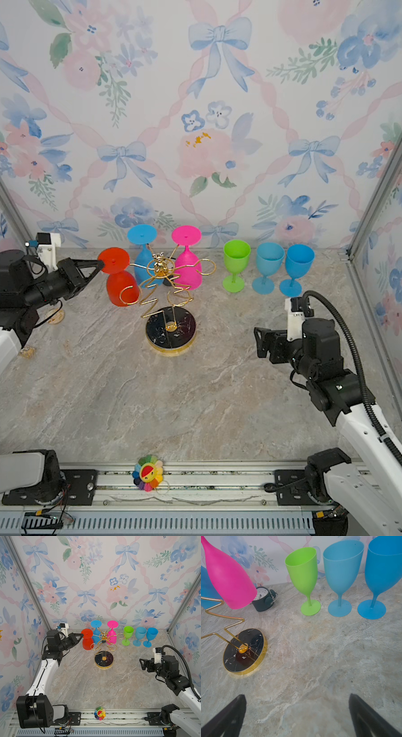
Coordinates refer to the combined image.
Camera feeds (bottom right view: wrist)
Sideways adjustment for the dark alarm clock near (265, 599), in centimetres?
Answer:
Left by 12.1 centimetres
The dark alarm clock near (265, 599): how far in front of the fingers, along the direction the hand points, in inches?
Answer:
About 15.6 inches
